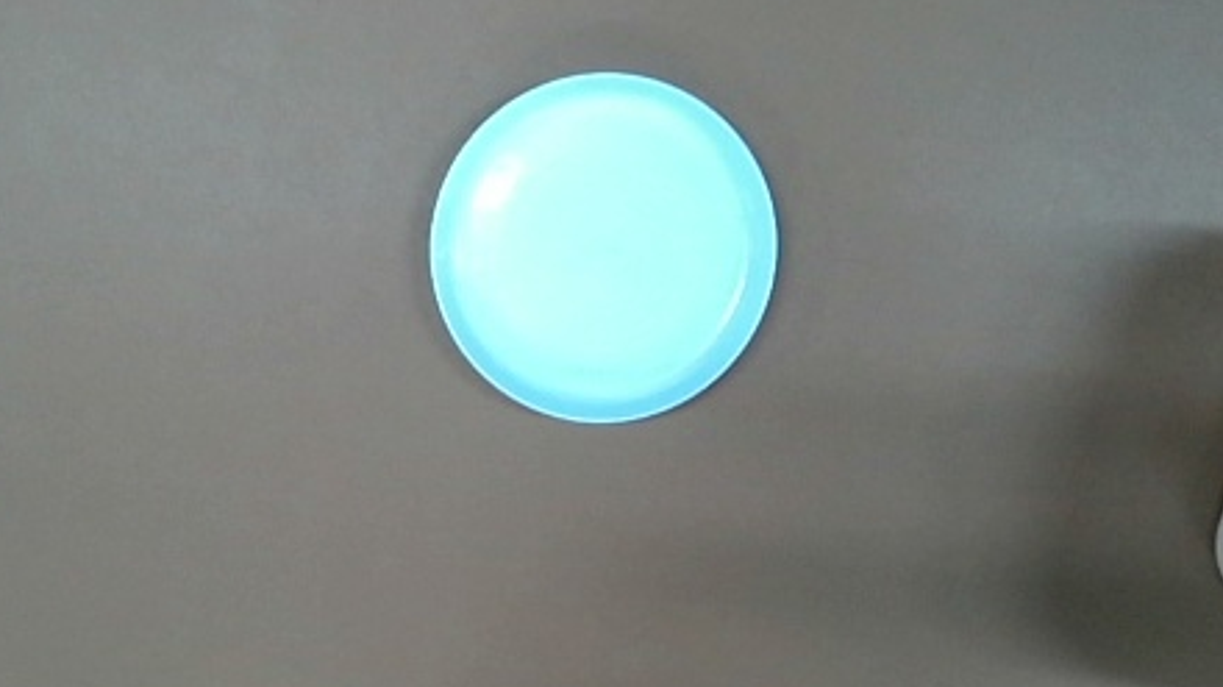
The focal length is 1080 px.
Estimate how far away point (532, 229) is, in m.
0.591
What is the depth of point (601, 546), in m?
0.624
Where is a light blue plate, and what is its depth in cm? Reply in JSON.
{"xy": [601, 218], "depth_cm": 58.8}
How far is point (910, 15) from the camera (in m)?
0.563
